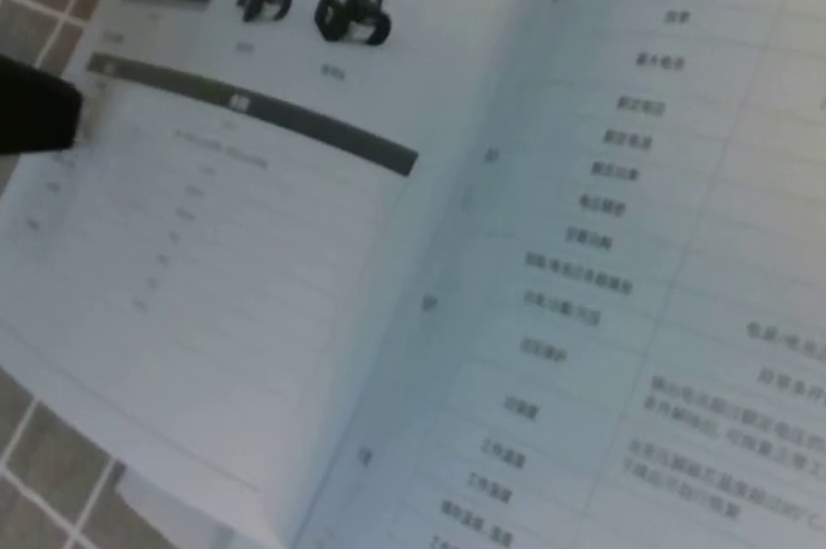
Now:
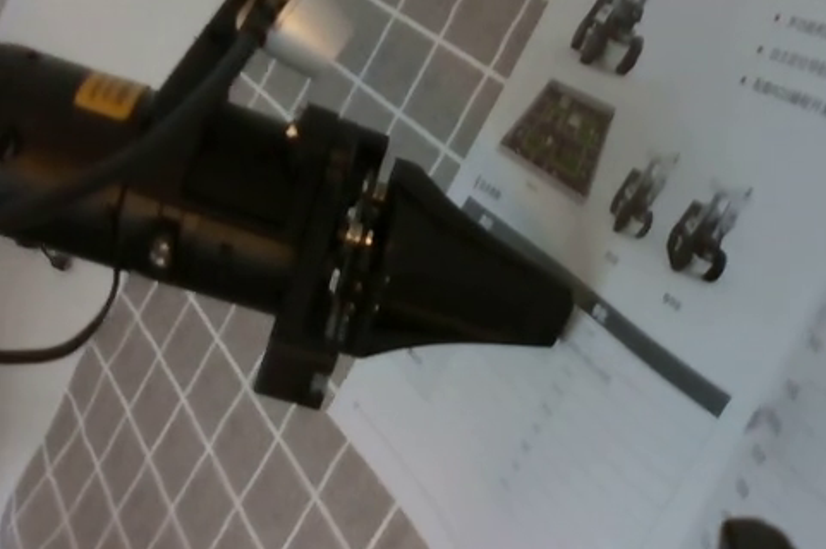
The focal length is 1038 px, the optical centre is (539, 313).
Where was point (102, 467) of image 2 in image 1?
out of view
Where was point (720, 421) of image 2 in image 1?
[411, 178]
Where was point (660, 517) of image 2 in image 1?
[355, 292]
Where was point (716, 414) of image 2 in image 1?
[405, 173]
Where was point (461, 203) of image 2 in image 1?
[85, 60]
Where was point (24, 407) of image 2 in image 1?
out of view
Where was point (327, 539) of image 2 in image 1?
out of view
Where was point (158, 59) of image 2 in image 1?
out of view
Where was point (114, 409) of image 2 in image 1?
out of view
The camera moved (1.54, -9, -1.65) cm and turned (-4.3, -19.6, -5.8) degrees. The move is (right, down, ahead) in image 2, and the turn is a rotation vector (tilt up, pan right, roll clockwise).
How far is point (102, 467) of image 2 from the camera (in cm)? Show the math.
Match in image 1: out of view, so can't triangulate
Depth ≈ 60.1 cm
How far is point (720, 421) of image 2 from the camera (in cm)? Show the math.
Match in image 1: (411, 178)
Lens distortion: small
With the camera's turn undone = (411, 178) rotated by (4.3, 19.6, 5.8) degrees = (790, 100)
Shift in y = 100 − 421 = -321 px
Pixels from centre = 100 − 313 = -213 px
Depth = (focal length × move down − pixels from centre × move ahead) / shift = (1038 × (-9) − (-213) × (-1.65)) / (-321) = (-9342 − 351.45) / (-321) = -9693.45 / (-321) = 30.2 cm
